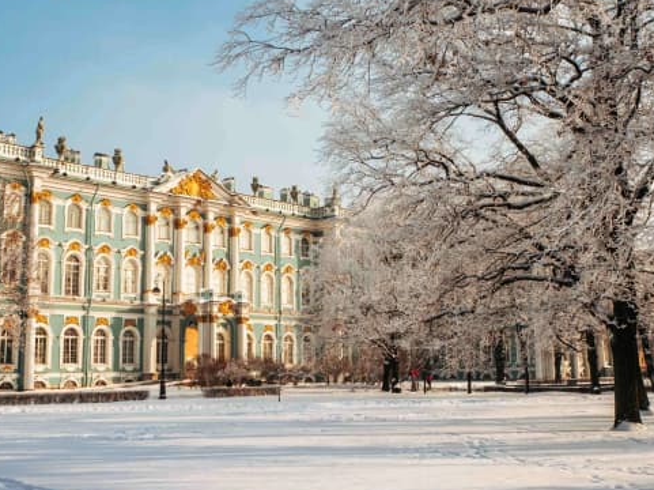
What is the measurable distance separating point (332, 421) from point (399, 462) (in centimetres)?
838

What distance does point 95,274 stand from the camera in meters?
49.2

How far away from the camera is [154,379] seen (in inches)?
1946

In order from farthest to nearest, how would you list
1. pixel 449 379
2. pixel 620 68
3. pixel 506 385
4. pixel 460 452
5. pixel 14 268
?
pixel 449 379 > pixel 506 385 > pixel 14 268 > pixel 460 452 > pixel 620 68

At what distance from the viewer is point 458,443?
1451 cm

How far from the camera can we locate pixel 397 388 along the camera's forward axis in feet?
128

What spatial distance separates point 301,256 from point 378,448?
160 feet

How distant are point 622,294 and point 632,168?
7.38 metres

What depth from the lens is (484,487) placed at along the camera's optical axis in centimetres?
929

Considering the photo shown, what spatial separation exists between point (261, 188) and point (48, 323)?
2162 centimetres

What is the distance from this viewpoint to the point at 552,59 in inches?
341

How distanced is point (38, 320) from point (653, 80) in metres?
42.8

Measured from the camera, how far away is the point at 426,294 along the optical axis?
15.8 meters

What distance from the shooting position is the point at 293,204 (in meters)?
62.1

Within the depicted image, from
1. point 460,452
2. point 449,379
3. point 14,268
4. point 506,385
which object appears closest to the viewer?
point 460,452

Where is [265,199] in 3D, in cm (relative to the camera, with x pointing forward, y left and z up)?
(6016, 465, 346)

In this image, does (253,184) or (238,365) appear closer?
(238,365)

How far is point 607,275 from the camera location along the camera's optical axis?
12314 millimetres

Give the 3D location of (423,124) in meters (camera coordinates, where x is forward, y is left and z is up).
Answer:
(11.57, -1.40, 1.75)

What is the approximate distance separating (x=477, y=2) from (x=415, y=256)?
8378 mm

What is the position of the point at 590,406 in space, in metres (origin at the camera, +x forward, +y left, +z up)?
(27.06, -8.77, -5.35)

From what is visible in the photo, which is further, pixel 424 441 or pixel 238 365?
pixel 238 365
